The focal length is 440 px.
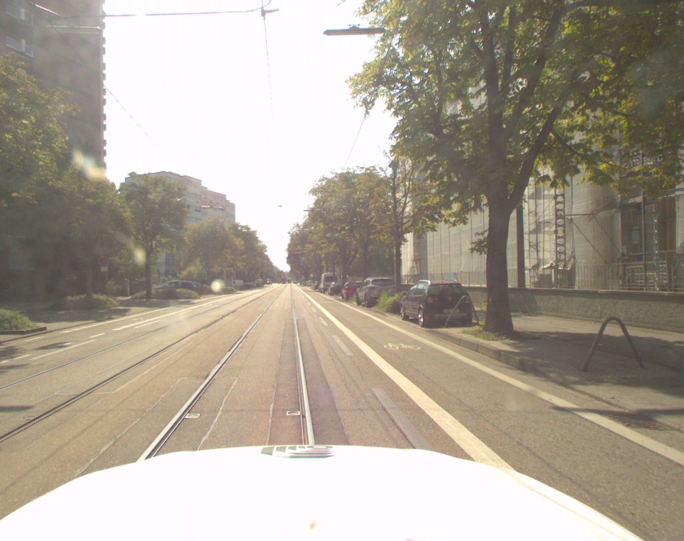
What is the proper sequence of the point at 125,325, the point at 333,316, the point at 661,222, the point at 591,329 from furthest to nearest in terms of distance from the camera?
the point at 661,222, the point at 333,316, the point at 125,325, the point at 591,329

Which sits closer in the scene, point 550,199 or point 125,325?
point 125,325

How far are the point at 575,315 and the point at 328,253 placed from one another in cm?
3808

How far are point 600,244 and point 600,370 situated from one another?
56.3ft

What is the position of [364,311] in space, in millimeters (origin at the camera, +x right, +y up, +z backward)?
(936, -1931, -20960)

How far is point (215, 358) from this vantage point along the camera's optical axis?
8.44 metres

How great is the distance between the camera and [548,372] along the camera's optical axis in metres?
7.58

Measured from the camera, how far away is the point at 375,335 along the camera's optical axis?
40.2 feet

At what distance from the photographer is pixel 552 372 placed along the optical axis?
7.55 metres

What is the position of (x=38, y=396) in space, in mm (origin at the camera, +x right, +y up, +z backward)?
(-4168, -1702, -5566)

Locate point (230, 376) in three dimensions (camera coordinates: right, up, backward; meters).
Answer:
(-1.82, -1.68, -6.87)

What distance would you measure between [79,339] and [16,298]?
94.4 ft

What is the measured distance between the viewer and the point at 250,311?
20763 millimetres

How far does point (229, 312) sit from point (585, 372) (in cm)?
1600

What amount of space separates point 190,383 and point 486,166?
28.1 feet

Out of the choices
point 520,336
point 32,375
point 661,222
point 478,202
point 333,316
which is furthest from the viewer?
point 661,222

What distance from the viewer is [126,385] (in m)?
6.13

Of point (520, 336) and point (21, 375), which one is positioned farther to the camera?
point (520, 336)

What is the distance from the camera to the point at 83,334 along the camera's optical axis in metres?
12.5

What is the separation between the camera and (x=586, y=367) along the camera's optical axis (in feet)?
25.5

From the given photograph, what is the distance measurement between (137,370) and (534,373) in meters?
6.79

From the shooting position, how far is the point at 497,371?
7.77 meters
